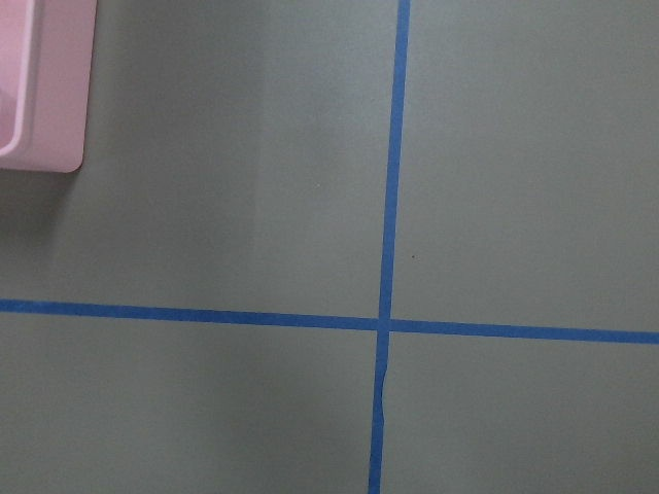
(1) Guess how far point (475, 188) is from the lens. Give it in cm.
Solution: 39.6 centimeters
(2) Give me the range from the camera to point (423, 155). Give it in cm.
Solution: 39.4 centimeters
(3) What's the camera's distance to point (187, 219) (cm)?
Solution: 37.9 centimeters
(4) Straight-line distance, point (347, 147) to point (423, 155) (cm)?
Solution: 6.4 centimeters
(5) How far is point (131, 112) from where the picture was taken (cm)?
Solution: 37.8 centimeters
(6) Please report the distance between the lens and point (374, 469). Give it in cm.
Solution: 38.2 centimeters
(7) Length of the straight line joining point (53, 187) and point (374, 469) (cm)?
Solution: 33.8 centimeters
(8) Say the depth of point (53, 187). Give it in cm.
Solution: 37.2 centimeters
